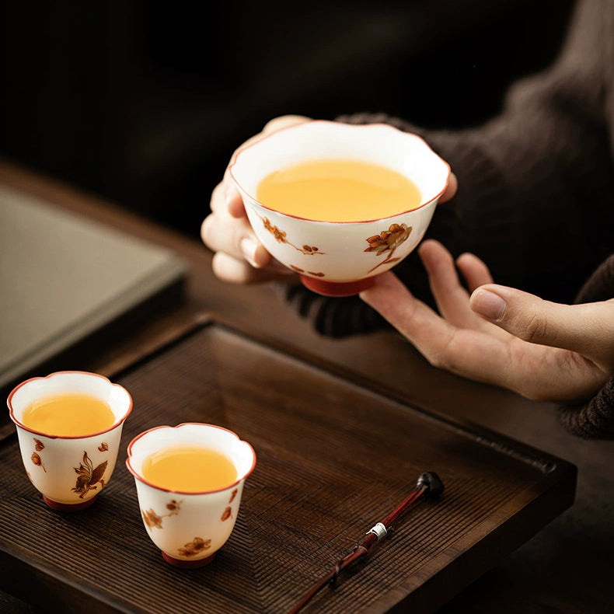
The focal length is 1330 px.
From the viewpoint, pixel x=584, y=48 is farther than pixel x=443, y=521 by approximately 9.1 inches.
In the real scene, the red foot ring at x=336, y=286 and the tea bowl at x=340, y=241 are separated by 2.1 inches, point to point.
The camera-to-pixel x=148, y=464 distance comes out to 23.9 inches.
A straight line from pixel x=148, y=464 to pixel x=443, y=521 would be 5.8 inches long.
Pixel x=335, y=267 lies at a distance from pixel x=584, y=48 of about 12.8 inches.
